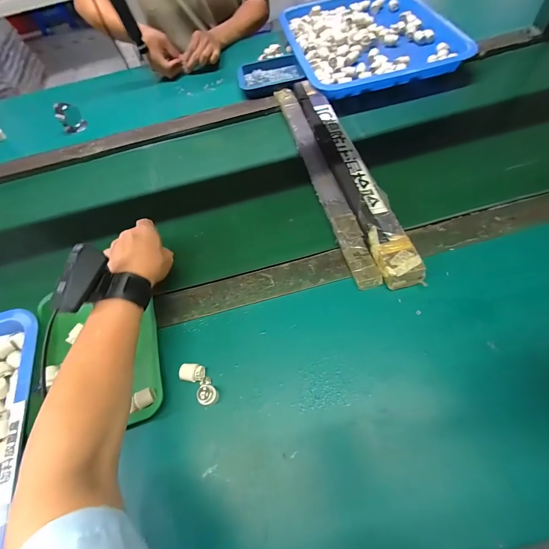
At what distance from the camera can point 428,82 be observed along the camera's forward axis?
68.8cm

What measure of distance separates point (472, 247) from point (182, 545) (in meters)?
0.49

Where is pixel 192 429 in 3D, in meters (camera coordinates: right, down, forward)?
(-0.095, 0.180, 0.337)

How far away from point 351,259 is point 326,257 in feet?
0.12

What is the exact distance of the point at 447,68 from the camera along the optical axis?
626mm

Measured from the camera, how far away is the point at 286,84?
673 millimetres

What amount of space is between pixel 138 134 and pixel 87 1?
0.38 meters

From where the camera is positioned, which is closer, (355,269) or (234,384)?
(234,384)

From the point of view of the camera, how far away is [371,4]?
82.5cm

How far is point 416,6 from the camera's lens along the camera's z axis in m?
0.76

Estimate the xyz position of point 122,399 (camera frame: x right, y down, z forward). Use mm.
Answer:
(-148, 122, 284)

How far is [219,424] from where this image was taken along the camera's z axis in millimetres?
340

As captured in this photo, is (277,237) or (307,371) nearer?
(307,371)

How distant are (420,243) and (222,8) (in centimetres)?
89.5

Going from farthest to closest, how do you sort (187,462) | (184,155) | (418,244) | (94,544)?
(184,155) → (418,244) → (187,462) → (94,544)

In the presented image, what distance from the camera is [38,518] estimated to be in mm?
203

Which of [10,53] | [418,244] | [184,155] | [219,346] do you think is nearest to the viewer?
[219,346]

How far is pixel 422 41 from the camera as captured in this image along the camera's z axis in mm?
702

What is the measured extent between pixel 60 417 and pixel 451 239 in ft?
1.63

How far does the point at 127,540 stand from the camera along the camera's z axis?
0.20m

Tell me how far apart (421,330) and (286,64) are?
0.70 meters

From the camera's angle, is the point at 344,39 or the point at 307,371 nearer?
the point at 307,371

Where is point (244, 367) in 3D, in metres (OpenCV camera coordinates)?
(-0.038, 0.118, 0.370)
